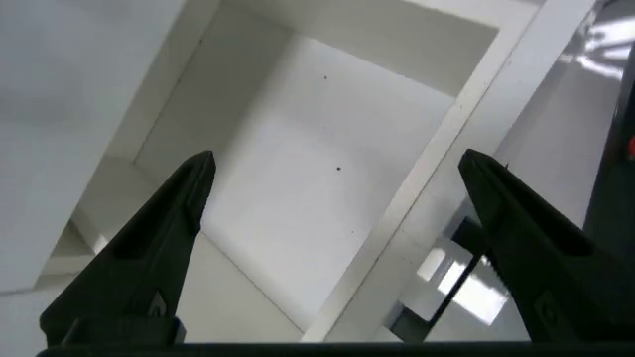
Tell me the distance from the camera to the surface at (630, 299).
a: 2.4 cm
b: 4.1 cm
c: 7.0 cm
c
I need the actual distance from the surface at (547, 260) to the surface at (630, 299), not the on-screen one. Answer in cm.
1.7 cm
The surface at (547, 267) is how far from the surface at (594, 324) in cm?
1.7 cm
